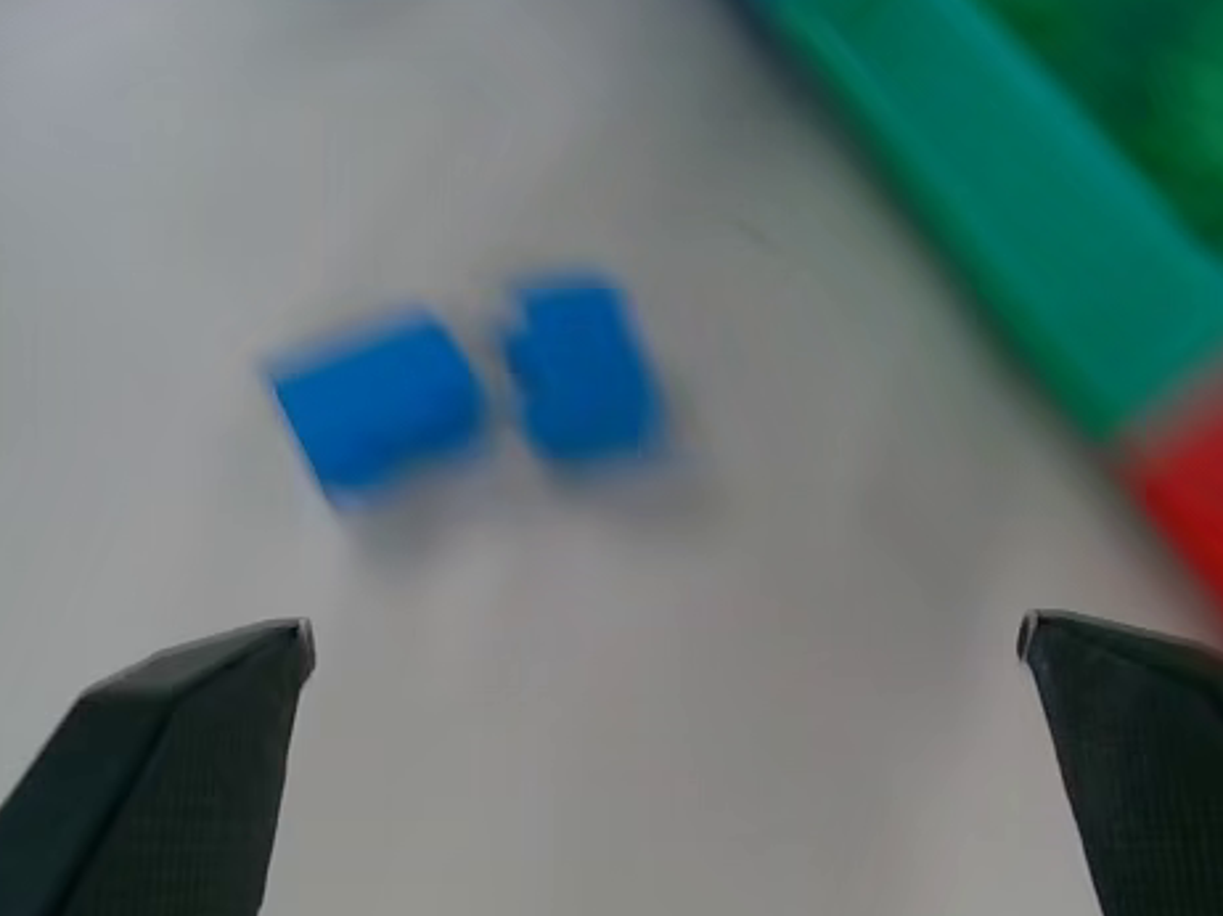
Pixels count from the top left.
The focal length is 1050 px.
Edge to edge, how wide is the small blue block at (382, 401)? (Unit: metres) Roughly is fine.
Approx. 0.03 m

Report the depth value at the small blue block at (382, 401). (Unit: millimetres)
Approx. 188 mm

